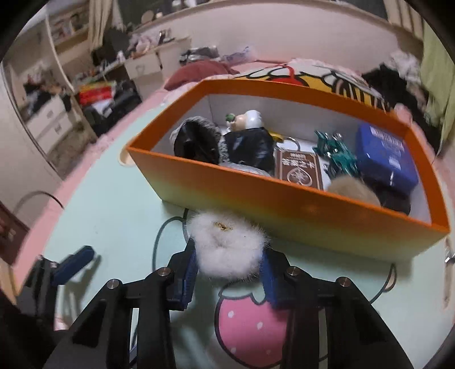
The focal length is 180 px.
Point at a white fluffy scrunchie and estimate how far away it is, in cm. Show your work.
Position in the image: (229, 245)
Edge pixels: (195, 241), (262, 251)
Apparent size = √((262 − 195)² + (251 − 241)²) = 68 px
True size ≈ 4.3 cm
Depth = focal length × true size ÷ apparent size = 180 × 4.3 ÷ 68 = 11.4 cm
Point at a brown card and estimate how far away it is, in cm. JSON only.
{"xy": [296, 167], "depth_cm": 13.4}
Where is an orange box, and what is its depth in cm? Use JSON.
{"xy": [313, 217], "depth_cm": 8.7}
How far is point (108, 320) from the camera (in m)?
0.042
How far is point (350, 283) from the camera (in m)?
0.061
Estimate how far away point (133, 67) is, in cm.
93.7
